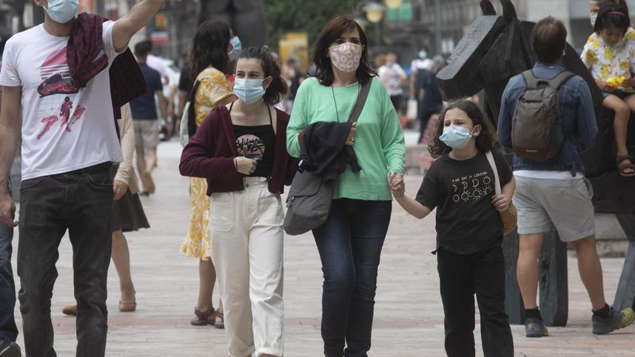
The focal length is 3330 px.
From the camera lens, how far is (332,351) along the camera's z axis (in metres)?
15.1

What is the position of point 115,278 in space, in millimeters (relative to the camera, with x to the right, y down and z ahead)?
(-1541, 761, 25380)

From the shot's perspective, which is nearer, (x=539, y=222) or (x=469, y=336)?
(x=469, y=336)

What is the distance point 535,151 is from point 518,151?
190 millimetres

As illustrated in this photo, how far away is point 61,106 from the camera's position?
13585 mm

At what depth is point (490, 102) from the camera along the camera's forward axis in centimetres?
1997

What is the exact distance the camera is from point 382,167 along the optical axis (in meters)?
15.0

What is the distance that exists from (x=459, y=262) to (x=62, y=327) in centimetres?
551

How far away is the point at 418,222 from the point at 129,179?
48.9ft

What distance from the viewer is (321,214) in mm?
14790

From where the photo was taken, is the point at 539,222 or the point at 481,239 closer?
the point at 481,239

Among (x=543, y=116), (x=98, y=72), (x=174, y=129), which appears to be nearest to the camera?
(x=98, y=72)

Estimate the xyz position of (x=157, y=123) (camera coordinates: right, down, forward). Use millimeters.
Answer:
(-1962, -680, 40811)

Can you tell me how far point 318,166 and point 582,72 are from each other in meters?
4.91

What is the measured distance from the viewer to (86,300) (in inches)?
544

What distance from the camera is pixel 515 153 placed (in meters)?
18.5

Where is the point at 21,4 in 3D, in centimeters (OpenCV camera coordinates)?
(-518, -305, 5824)

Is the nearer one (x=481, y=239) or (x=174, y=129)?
(x=481, y=239)

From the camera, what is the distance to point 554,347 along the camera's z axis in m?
18.1

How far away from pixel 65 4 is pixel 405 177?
110 ft

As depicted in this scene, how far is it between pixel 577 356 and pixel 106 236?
4227 millimetres

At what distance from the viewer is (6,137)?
14.1 m

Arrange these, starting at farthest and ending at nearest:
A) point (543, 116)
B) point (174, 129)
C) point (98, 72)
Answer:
point (174, 129) > point (543, 116) > point (98, 72)
